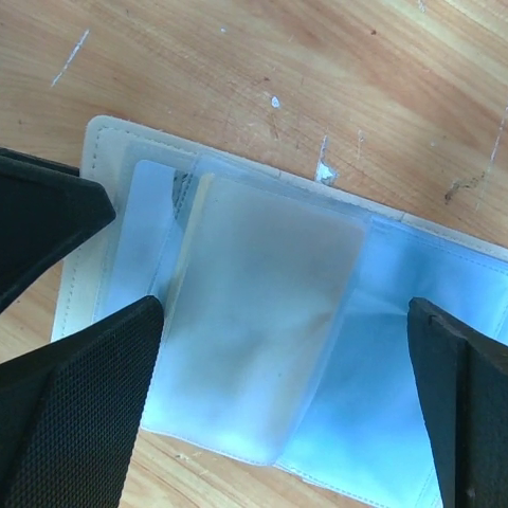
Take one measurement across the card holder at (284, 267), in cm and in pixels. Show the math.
True span ≈ 10.3 cm
Opposite edges: (241, 459), (331, 188)
Span in the image = √((331 - 241)² + (459 - 188)²) = 286 px
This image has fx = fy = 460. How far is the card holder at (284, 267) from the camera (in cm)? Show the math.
Depth = focal length × true span / span in the image = 460 × 10.3 / 286 = 16.6 cm
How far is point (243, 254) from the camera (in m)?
0.152
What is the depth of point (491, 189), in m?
0.149
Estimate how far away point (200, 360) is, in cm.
15.9
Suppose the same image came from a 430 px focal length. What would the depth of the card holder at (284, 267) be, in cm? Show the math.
Depth = focal length × true span / span in the image = 430 × 10.3 / 286 = 15.5 cm
